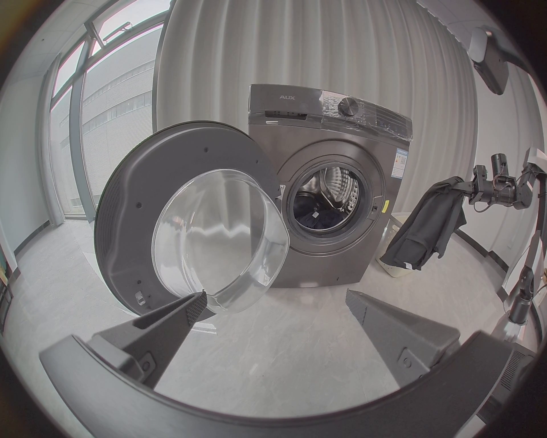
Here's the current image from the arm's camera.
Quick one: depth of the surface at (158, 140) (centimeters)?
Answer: 15.3
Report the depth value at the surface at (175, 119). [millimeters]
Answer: 730
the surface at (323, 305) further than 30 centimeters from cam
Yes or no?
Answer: yes
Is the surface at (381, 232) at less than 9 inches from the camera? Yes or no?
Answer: no
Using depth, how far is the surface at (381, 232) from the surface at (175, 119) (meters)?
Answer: 1.320
